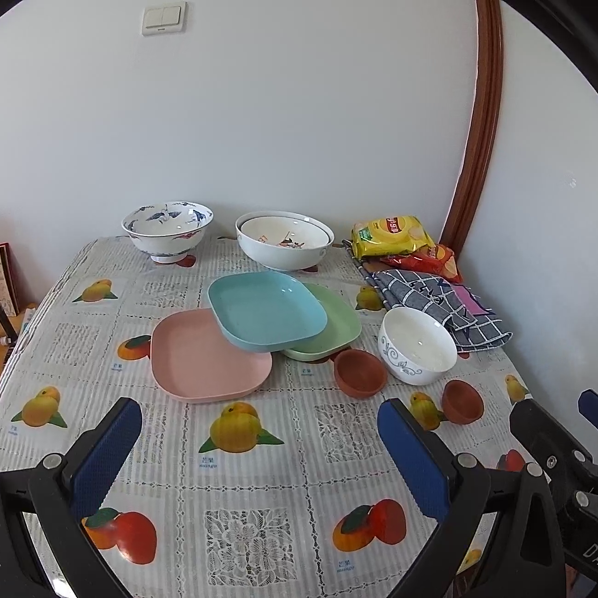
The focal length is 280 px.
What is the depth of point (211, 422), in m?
0.293
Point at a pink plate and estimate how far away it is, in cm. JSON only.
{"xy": [205, 357], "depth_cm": 35.2}
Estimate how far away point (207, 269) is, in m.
0.519
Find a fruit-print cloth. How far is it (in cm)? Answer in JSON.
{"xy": [247, 460], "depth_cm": 26.2}
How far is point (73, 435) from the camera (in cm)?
24.7
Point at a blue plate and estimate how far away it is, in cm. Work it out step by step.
Pixel: (267, 313)
Endpoints: (215, 317), (321, 304)
Span in the image = √((321 − 215)² + (317 − 304)²) = 107 px
True span ≈ 14.2 cm
Distance from the camera = focal length × true span ÷ span in the image = 280 × 14.2 ÷ 107 = 37.2 cm
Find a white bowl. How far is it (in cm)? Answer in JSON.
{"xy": [417, 345], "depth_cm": 38.0}
